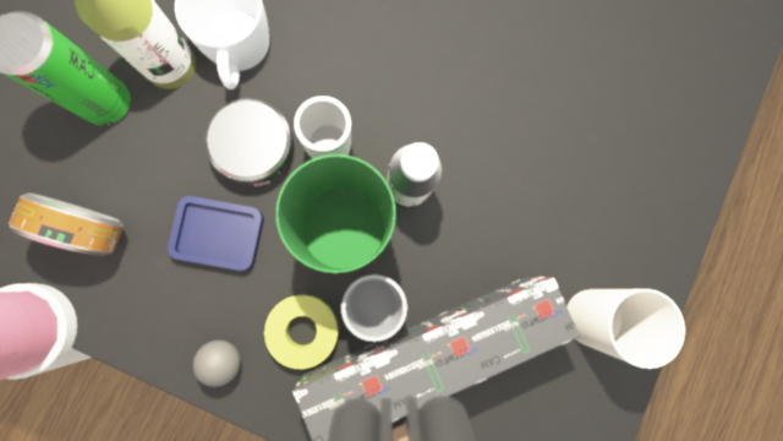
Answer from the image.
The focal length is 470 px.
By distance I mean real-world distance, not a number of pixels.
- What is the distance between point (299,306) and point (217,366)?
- ~4in
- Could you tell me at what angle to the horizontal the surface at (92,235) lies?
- ~59 degrees
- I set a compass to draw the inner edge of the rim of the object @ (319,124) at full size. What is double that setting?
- ~2in
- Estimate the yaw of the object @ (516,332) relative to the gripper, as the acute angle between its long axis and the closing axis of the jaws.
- ~21 degrees
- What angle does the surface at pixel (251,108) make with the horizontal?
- ~2 degrees
